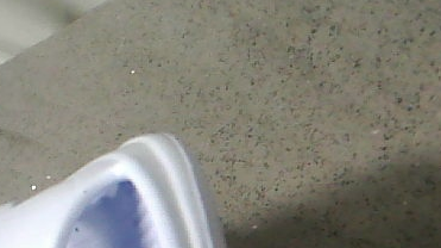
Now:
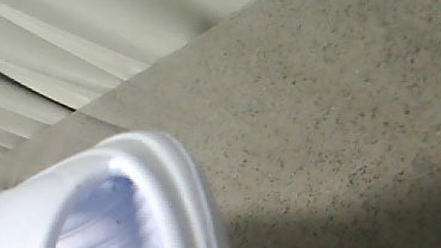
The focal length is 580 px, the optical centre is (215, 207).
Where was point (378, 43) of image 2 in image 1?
[227, 30]
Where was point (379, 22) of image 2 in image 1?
[227, 13]
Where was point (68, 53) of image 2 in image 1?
out of view
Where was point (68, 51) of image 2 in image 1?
out of view
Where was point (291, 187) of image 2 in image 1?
hidden
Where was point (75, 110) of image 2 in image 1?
out of view
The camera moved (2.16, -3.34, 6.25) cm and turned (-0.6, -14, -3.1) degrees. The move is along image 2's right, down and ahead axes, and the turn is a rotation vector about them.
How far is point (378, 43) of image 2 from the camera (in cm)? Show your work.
Match in image 1: (227, 30)
Lens distortion: small
Without the rotation = (227, 30) rotated by (0.6, 14, 3.1) degrees = (383, 21)
Disparity in y = 21 - 43 = -22 px
Pixels from centre = 21 - 207 = -186 px
Depth = (focal length * move down - pixels from centre * move ahead) / disparity = (580 * (-3.34) - (-186) * 6.25) / (-22) = (-1937.2 - (-1162.5)) / (-22) = -774.7 / (-22) = 35.2 cm
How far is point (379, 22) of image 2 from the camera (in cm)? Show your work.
Match in image 1: (227, 13)
Lens distortion: small
Without the rotation = (227, 13) rotated by (0.6, 14, 3.1) degrees = (384, 4)
Disparity in y = 4 - 22 = -18 px
Pixels from centre = 4 - 207 = -203 px
Depth = (focal length * move down - pixels from centre * move ahead) / disparity = (580 * (-3.34) - (-203) * 6.25) / (-18) = (-1937.2 - (-1268.75)) / (-18) = -668.45 / (-18) = 37.1 cm
